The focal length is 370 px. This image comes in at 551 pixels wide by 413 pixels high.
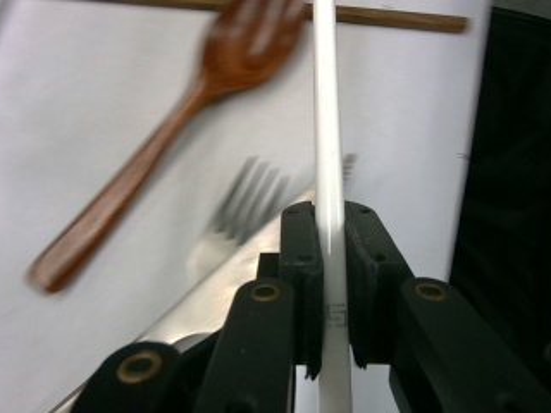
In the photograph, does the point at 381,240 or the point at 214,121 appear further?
the point at 214,121

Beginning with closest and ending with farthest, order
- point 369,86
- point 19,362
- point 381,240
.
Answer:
point 381,240, point 19,362, point 369,86

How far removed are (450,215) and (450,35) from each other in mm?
101

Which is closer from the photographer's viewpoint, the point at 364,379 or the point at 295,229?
the point at 295,229

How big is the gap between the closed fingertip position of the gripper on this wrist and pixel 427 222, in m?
0.088

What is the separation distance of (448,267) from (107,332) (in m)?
0.157

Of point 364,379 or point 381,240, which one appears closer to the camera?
point 381,240

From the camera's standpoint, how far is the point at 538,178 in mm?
227

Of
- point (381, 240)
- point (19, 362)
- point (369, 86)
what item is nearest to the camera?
point (381, 240)

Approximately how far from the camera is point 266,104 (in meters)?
0.186

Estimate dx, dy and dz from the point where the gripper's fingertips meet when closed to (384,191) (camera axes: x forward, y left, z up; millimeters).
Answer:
(68, -37, 14)

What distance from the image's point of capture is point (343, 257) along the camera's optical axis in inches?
3.67

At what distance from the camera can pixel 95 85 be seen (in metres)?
0.183

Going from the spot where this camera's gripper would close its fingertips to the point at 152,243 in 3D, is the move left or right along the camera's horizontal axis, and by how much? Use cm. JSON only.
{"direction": "left", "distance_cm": 7.1}

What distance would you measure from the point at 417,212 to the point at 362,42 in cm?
9.5

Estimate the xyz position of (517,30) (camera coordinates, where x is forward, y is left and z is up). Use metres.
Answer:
(0.245, -0.166, 0.121)

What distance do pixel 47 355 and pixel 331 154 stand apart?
0.146 m

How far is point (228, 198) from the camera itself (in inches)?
6.90

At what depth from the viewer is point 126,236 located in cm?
17.0

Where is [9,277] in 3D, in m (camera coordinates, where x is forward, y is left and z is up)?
(0.164, 0.114, -0.031)

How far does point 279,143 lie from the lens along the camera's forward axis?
182 mm

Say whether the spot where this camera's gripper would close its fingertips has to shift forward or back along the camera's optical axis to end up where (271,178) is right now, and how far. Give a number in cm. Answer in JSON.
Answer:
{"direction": "forward", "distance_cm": 6.6}

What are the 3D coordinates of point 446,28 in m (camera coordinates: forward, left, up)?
(0.197, -0.093, 0.097)

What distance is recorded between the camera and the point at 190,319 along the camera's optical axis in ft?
0.499

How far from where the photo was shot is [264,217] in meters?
0.174

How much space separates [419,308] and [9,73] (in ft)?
0.687

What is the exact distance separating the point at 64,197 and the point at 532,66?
28.8 cm
